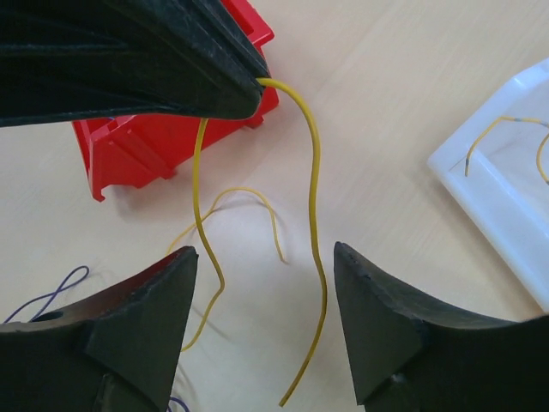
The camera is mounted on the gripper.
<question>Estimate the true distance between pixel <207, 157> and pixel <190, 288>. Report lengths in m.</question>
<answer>About 0.174 m.</answer>
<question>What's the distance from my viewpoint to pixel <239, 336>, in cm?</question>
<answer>About 23.3 cm.</answer>
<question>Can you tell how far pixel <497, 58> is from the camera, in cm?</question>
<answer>About 26.4 cm.</answer>
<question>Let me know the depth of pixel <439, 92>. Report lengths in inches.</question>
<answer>About 10.4 in.</answer>
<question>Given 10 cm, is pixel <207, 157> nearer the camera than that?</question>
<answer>No.</answer>
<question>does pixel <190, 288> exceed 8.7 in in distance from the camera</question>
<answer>No.</answer>
